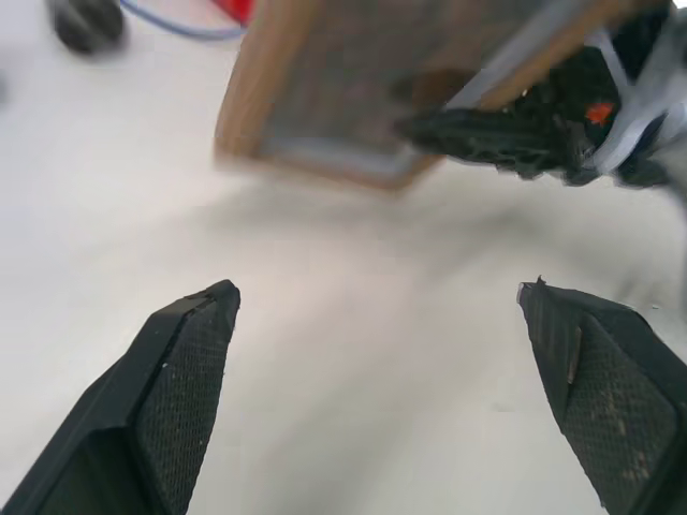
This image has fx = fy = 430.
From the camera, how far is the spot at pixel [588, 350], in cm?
About 7.3 cm
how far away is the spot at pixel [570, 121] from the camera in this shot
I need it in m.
About 0.206 m
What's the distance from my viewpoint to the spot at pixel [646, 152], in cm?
About 23.3 cm
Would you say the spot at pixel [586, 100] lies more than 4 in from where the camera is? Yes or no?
Yes
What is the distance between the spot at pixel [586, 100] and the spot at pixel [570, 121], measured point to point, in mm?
About 12 mm
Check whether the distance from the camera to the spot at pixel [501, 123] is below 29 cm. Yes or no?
Yes
